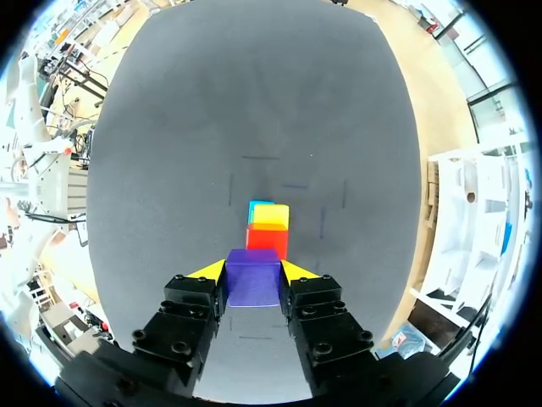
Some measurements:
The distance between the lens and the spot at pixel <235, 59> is 24.1 centimetres.
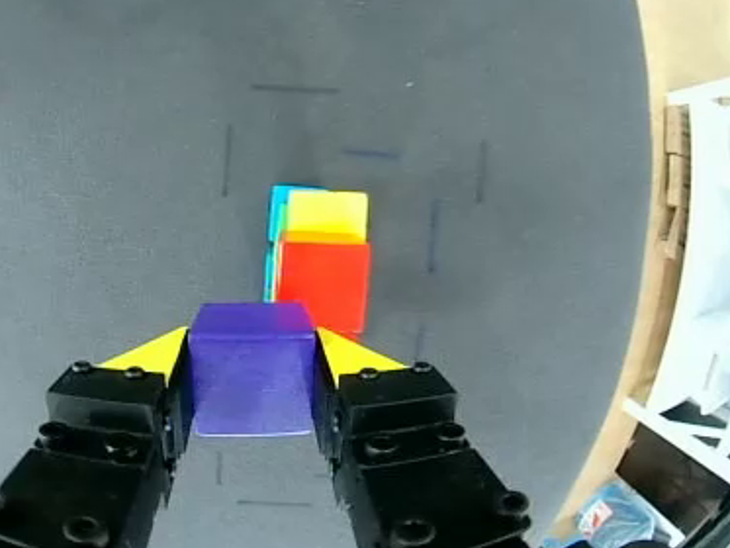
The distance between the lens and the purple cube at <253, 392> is 10.6 centimetres.
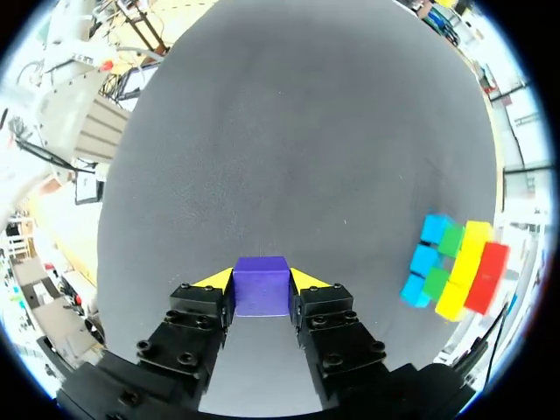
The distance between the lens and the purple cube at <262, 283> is 9.8 centimetres.
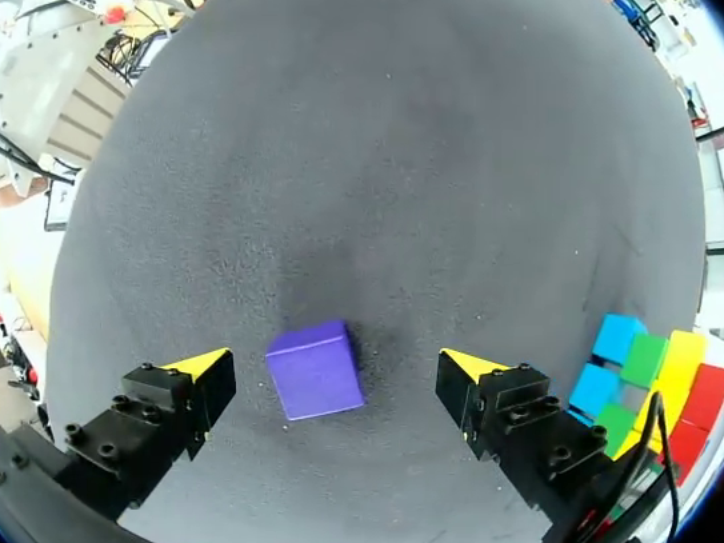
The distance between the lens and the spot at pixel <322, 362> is 9.0 centimetres.
